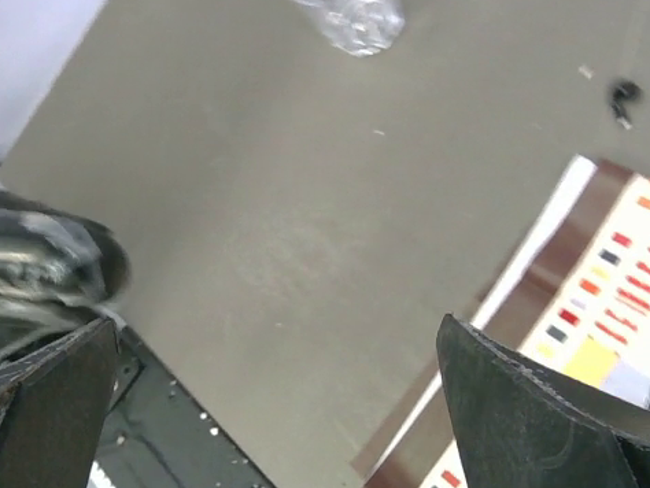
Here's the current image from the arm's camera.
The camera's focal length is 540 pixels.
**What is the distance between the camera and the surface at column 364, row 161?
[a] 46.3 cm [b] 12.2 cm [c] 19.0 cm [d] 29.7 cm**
[a] 46.3 cm

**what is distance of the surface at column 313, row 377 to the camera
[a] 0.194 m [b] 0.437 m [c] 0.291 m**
[b] 0.437 m

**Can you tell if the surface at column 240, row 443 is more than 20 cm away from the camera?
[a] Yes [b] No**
[a] Yes

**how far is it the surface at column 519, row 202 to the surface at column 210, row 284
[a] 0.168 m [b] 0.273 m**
[b] 0.273 m

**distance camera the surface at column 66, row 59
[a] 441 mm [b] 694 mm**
[b] 694 mm

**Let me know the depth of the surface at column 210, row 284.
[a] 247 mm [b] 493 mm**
[b] 493 mm

